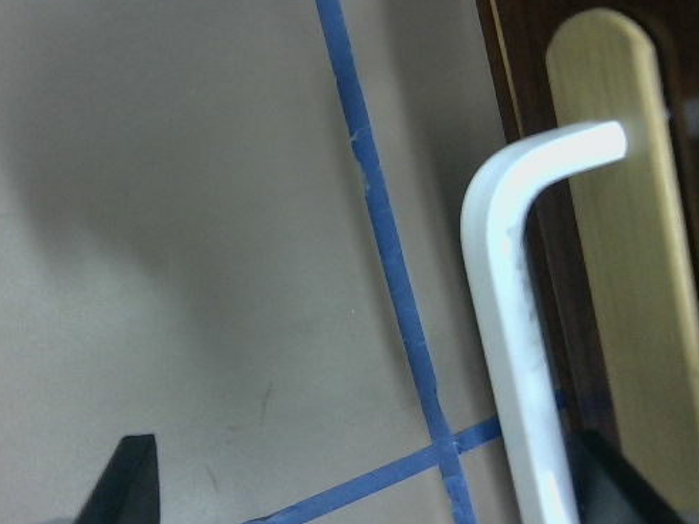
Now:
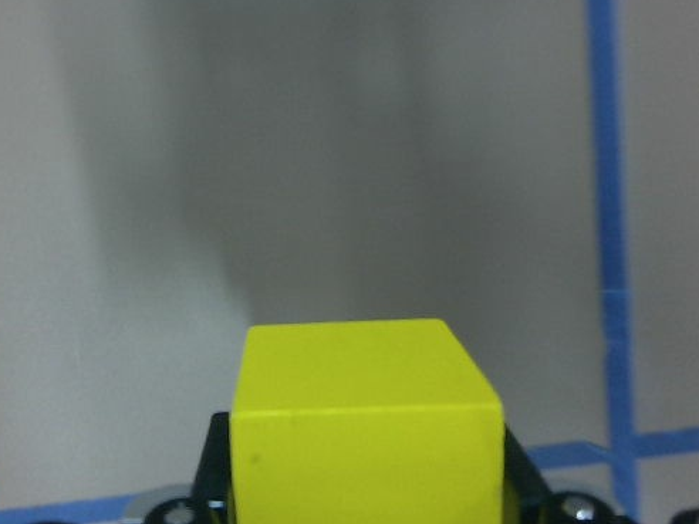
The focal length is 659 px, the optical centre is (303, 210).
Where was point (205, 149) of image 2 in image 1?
out of view
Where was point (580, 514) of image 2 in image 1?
on the gripper
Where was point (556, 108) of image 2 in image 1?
out of view
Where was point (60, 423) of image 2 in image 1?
out of view
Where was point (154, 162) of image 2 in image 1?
out of view
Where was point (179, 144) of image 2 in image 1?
out of view
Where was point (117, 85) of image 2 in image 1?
out of view
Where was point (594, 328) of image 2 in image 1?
out of view
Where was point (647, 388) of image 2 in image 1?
out of view
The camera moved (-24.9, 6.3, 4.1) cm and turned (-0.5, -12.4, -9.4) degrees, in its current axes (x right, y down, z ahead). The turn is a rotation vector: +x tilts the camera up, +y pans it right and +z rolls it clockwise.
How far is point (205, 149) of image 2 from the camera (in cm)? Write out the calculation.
Match in image 1: out of view, so can't triangulate
Depth ≈ 22.6 cm
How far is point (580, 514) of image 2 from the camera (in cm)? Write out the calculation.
Match in image 1: it moves with the camera, so can't triangulate
Depth ≈ 10.7 cm
